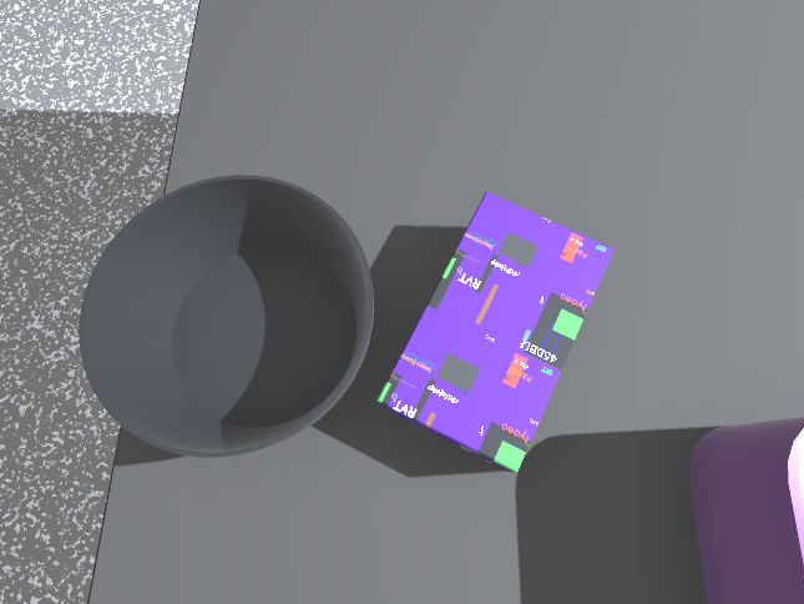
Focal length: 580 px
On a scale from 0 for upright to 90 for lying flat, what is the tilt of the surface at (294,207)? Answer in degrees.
10

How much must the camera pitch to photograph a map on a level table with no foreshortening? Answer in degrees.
16

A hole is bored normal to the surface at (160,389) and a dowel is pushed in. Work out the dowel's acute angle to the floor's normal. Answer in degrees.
73

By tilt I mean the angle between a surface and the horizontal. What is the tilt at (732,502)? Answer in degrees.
90

